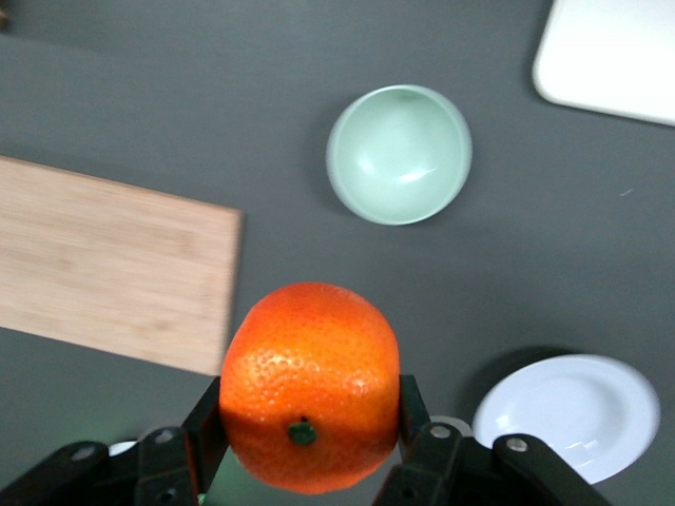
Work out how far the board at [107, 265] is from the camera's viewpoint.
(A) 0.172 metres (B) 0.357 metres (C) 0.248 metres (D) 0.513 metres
(D) 0.513 metres

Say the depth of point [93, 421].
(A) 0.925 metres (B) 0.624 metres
(B) 0.624 metres

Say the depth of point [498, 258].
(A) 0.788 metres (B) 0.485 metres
(B) 0.485 metres

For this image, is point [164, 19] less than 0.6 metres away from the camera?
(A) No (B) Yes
(B) Yes

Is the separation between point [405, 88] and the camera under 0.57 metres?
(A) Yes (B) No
(A) Yes

